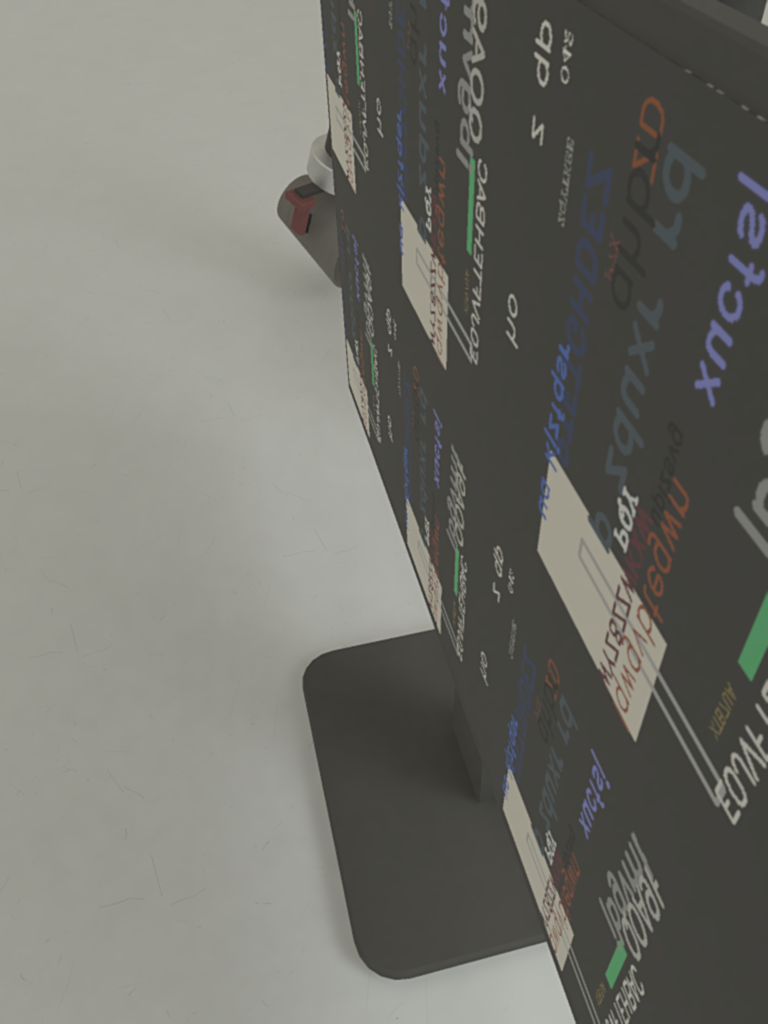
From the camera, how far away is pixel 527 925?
471 mm

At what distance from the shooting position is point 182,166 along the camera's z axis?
126.3 centimetres

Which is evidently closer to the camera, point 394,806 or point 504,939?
point 504,939

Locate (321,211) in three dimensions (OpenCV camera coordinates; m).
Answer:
(-0.065, -0.313, 0.897)

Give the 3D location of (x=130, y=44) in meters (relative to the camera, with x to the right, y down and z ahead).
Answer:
(-0.504, -0.929, 1.709)

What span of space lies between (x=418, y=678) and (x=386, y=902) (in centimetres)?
15.2

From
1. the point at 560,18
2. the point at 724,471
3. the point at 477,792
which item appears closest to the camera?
the point at 724,471

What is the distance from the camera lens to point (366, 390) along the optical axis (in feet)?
1.944

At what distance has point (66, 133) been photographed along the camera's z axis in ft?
4.505

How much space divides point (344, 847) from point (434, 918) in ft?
0.215

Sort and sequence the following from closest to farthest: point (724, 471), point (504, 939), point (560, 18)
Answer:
point (724, 471), point (560, 18), point (504, 939)

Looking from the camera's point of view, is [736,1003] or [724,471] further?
[736,1003]

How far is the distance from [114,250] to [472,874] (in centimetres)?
88.5

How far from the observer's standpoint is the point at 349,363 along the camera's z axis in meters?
0.650

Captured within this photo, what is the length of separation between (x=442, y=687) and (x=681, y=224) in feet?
1.491

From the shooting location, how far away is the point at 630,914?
0.870ft

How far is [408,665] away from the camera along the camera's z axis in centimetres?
59.8

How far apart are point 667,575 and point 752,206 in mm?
86

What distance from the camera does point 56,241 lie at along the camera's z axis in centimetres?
110.2

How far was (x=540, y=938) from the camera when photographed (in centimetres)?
46.8

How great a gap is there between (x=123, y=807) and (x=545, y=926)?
0.285 m

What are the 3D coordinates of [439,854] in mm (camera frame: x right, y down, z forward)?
(32, 200, 501)

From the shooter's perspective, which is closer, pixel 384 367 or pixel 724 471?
pixel 724 471
